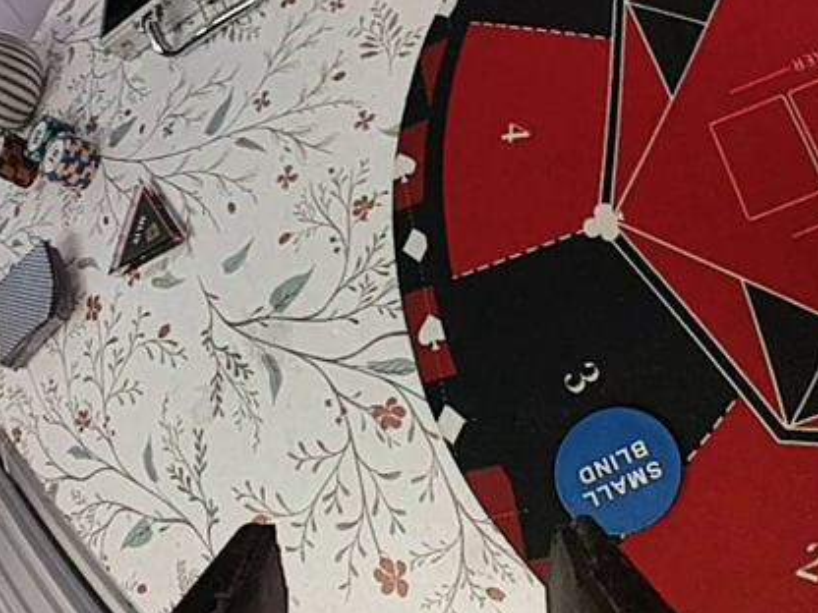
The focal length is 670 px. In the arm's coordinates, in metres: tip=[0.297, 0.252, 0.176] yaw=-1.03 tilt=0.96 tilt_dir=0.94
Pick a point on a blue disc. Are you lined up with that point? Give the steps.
Blue disc: at (620, 462)
Where the gripper would land if lowered vertically: (626, 503)
Error right in the picture ≈ -0.002 m
Error up in the picture ≈ 0.015 m
Picture right, in the arm's axes = (cos(yaw), sin(yaw)) = (cos(-1.03), sin(-1.03)) = (0.515, -0.857)
Picture up, in the arm's axes = (-sin(yaw), cos(yaw)) = (0.857, 0.515)
Move = error right * picture right + error up * picture up = -0.002 * (0.515, -0.857) + 0.015 * (0.857, 0.515) = (0.012, 0.009) m
Goal = tip + move = (0.297, 0.252) + (0.012, 0.009) = (0.309, 0.261) m
Distance to move = sqrt(0.012^2 + 0.009^2) = 0.015 m
Lined up (within 0.02 m)? 0.015 < 0.02, so yes
